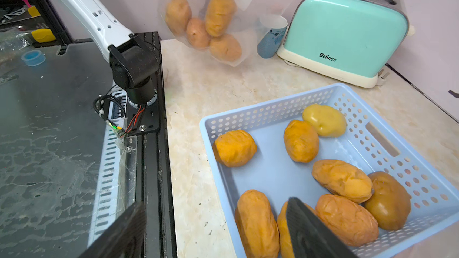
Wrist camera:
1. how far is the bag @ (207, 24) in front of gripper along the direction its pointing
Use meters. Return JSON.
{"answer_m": 0.403}
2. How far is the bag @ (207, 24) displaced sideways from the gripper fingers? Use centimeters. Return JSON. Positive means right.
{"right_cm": -2.5}
